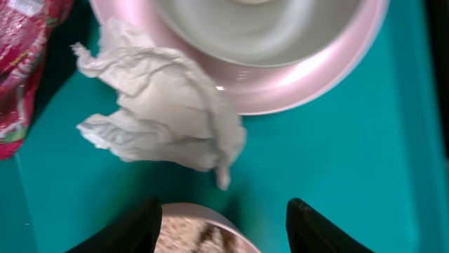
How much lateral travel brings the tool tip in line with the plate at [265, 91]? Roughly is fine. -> right 0.03m
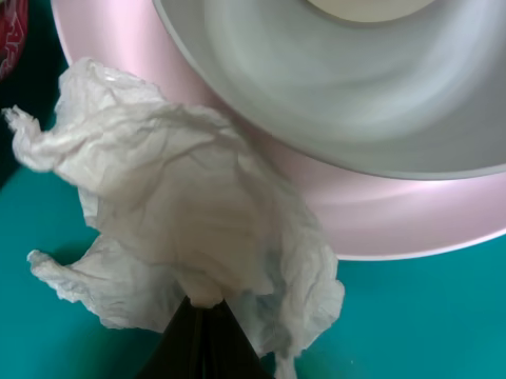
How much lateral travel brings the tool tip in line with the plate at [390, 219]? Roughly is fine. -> right 0.06m
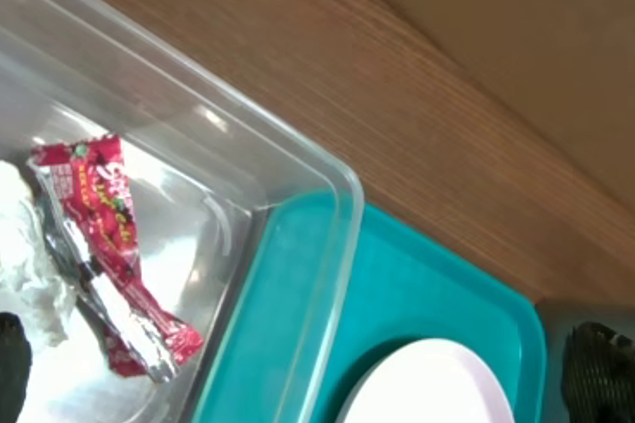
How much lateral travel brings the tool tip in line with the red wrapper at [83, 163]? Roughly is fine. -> left 0.11m
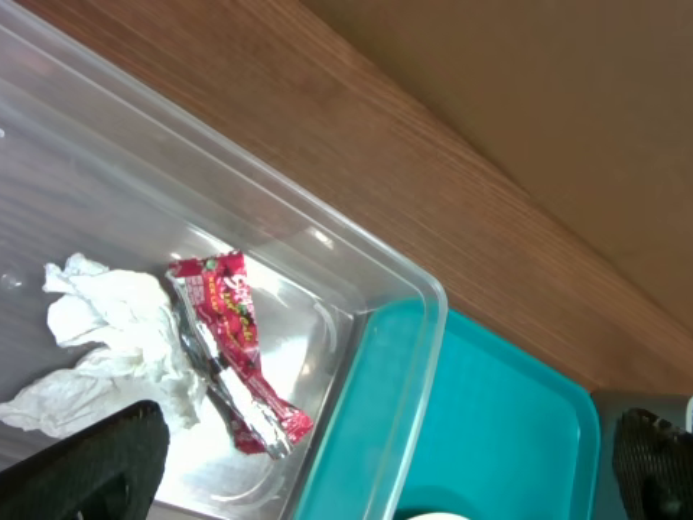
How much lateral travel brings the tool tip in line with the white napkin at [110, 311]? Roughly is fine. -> left 0.16m
